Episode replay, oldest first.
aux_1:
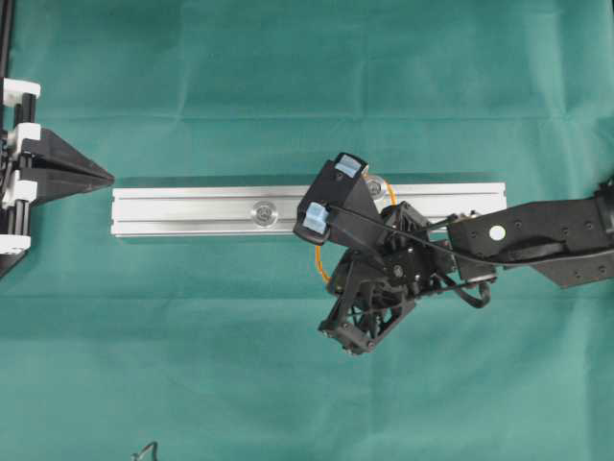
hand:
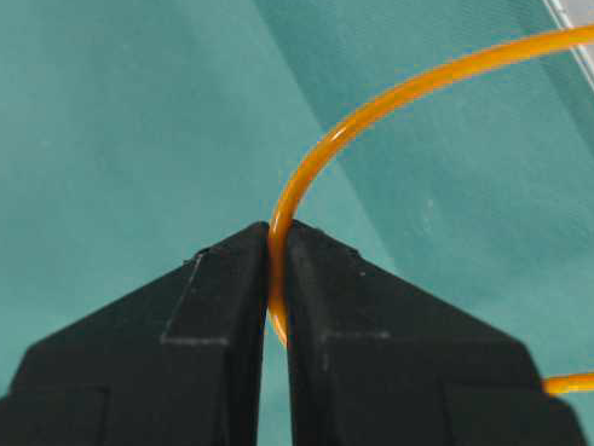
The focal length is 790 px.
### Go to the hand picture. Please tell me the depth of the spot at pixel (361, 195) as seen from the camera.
roughly 281 millimetres

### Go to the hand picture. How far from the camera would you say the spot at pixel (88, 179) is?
roughly 312 millimetres

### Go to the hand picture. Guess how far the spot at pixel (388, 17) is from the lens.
roughly 269 millimetres

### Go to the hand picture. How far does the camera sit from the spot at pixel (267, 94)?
roughly 285 millimetres

